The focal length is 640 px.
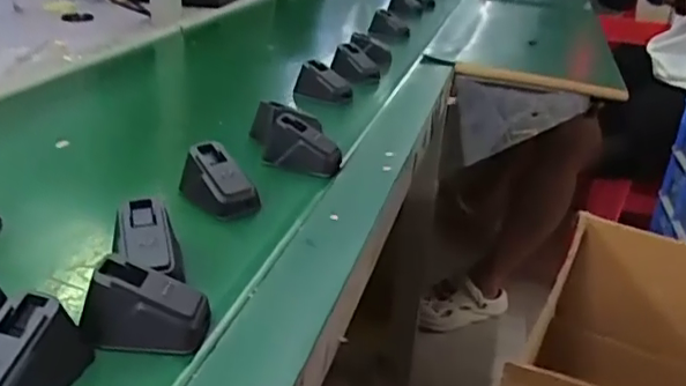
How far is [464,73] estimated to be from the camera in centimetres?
95.2

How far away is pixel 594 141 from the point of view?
1327 mm

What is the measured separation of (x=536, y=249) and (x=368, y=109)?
0.80 metres

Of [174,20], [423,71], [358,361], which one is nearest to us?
[423,71]

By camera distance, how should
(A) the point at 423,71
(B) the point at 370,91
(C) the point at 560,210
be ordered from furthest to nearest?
(C) the point at 560,210 > (A) the point at 423,71 > (B) the point at 370,91

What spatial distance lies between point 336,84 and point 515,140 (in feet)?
1.07

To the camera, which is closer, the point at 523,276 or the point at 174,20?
the point at 174,20

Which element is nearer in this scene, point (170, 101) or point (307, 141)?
point (307, 141)

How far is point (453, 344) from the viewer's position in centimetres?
151.5

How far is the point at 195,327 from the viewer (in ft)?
1.19

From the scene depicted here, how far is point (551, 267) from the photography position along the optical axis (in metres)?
1.59

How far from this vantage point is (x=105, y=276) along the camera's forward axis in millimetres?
353

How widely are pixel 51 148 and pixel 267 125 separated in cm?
75.1

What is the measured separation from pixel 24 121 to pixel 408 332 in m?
0.95

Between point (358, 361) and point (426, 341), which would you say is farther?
point (426, 341)

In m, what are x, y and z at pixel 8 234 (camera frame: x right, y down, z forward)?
(-0.640, 0.078, 1.233)

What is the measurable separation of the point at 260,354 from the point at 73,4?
39.00 inches

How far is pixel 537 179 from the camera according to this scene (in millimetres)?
1375

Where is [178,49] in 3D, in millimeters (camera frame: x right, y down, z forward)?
(-284, -248, 1111)

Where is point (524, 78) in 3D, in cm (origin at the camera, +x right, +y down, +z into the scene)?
(26.0, -16.4, 92.2)

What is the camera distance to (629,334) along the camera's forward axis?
0.90 meters

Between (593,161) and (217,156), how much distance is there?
1085mm

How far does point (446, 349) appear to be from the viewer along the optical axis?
4.957 ft
